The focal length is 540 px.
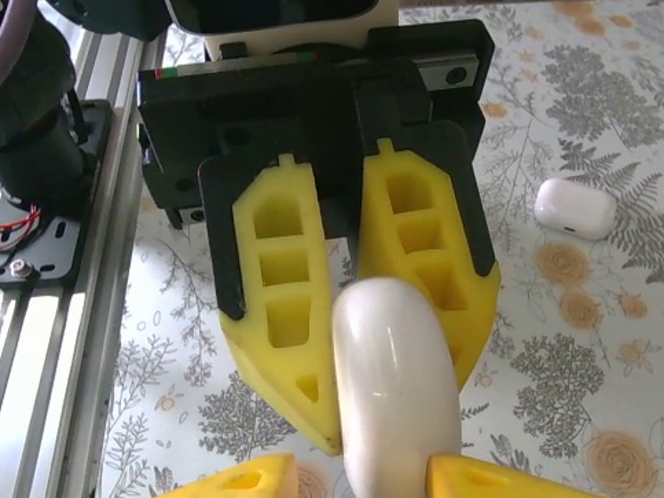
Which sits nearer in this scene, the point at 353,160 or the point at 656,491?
the point at 353,160

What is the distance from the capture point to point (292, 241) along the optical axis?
0.121m

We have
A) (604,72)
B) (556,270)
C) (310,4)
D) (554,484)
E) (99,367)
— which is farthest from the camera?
(604,72)

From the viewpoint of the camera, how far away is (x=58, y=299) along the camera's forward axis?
38.8cm

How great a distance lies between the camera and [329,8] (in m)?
0.140

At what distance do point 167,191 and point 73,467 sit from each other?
0.243 metres

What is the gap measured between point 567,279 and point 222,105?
0.322 m

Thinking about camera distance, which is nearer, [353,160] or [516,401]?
[353,160]

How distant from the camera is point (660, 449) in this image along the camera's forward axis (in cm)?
31.0

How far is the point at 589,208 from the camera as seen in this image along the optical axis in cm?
39.7

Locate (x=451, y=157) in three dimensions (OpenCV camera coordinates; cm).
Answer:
(2.9, -2.2, 13.0)

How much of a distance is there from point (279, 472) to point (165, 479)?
0.875ft

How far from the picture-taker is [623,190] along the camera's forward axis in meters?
0.435

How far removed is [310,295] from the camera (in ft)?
0.387

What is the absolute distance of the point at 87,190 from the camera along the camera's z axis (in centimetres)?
43.6

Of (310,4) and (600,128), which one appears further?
(600,128)

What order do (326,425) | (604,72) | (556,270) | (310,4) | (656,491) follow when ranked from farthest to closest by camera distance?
(604,72), (556,270), (656,491), (310,4), (326,425)

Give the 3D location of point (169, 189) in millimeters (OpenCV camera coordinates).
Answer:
(-46, -17, 157)

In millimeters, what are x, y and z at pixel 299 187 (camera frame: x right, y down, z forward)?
(-7, -14, 124)

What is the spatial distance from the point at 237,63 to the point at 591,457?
0.300 metres

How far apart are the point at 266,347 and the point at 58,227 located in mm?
359

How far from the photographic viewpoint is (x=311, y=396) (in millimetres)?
114

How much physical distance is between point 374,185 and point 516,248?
30.6 centimetres
